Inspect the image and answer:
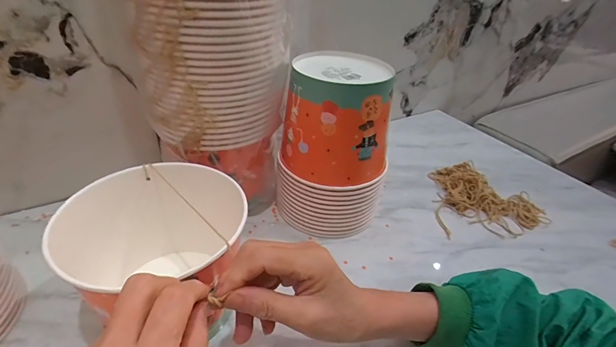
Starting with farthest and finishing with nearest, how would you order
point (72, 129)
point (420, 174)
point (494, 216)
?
1. point (420, 174)
2. point (494, 216)
3. point (72, 129)

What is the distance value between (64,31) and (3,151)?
0.181m

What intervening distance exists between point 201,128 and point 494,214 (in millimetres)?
468

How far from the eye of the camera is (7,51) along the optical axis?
38.7 centimetres

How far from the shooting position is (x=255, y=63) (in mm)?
364

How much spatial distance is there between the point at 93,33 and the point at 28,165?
0.678ft

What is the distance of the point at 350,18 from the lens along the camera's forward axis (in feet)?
2.689

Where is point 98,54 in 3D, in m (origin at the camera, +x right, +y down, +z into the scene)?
(-0.272, -0.155, 0.434)

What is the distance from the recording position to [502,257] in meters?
0.478

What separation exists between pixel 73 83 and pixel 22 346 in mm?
309

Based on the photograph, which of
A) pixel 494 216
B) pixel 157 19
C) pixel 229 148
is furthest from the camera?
pixel 494 216

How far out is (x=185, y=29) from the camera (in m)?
0.328

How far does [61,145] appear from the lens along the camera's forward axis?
1.549 feet

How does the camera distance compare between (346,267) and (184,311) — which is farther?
(346,267)

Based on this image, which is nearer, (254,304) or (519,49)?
(254,304)

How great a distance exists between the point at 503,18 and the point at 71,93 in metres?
1.091

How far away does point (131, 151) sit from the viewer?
1.699ft

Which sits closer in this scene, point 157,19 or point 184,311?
point 184,311

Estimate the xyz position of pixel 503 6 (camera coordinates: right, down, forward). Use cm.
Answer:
(53.7, -45.7, 91.7)

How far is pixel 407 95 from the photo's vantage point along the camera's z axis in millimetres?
807

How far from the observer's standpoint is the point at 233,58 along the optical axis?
35.3 cm

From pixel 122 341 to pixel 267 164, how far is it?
0.313 meters

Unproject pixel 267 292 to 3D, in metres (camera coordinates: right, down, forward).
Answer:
(-0.031, 0.092, 0.257)
